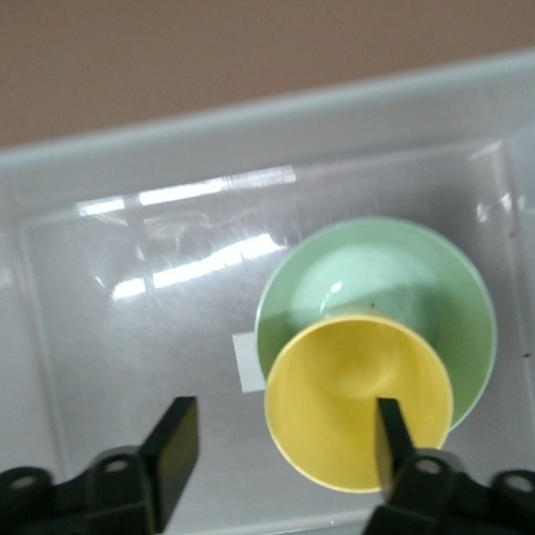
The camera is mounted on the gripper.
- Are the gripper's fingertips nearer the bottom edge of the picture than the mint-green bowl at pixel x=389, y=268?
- yes
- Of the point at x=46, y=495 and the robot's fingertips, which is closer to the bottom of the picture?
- the point at x=46, y=495
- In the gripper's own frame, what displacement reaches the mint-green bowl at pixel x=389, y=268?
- right 2.2 inches, up 1.8 inches, forward 5.1 inches
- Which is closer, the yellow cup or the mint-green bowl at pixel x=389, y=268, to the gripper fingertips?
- the yellow cup
